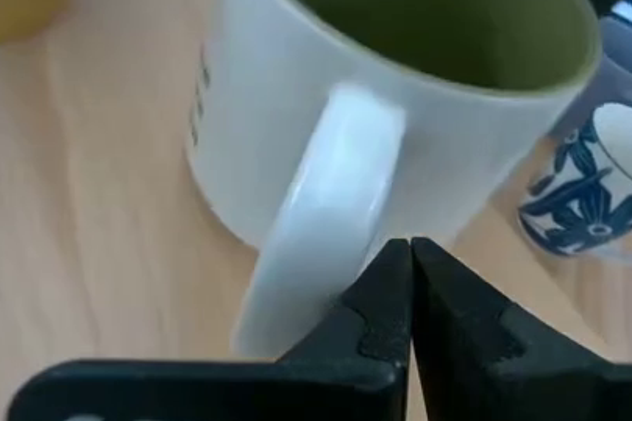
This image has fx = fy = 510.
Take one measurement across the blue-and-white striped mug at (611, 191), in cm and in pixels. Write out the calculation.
Actual size ≈ 11.5 cm
Edges: (605, 256), (621, 104)
Size in the image = √((621 − 605)² + (256 − 104)²) = 153 px
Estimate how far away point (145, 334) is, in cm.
14.8
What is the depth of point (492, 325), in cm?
6.7
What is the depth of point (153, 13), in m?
0.220
